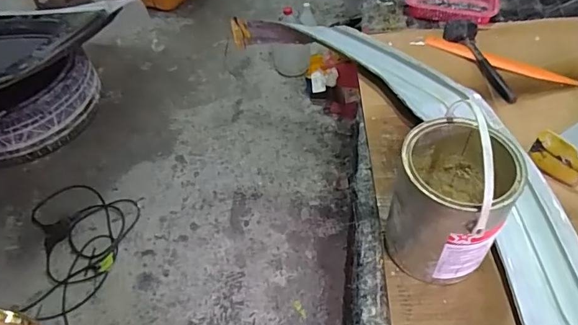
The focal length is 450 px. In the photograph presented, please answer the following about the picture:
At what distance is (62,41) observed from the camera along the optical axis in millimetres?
1819

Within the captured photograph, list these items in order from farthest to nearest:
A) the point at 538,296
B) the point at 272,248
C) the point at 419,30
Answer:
the point at 272,248 → the point at 419,30 → the point at 538,296

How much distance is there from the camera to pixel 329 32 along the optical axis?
109.0cm

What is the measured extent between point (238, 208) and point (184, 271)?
0.941 ft

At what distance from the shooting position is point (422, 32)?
1.092 metres

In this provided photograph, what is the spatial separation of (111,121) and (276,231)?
0.932 m

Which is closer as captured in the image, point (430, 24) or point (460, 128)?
point (460, 128)

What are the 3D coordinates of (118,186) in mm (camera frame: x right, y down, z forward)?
(-651, 92, 1810)

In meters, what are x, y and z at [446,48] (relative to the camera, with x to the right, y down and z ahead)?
(0.377, -0.274, 1.046)

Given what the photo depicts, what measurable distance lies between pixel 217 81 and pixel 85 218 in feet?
2.664

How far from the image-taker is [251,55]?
2.177 m

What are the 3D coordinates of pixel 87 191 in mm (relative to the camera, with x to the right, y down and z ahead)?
(-769, 109, 1816)

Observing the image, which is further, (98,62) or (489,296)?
(98,62)

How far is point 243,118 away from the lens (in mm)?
1979

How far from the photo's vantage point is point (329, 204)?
5.441ft

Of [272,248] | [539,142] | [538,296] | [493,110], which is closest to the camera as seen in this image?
[538,296]

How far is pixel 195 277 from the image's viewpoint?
60.47 inches

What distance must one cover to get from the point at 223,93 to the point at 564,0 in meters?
1.402

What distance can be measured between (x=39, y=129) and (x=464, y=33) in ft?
5.291

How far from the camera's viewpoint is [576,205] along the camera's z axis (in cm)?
77.6

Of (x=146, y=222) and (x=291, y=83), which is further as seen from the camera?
(x=291, y=83)

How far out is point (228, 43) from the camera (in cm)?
229.4

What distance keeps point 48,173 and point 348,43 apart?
144.5 cm
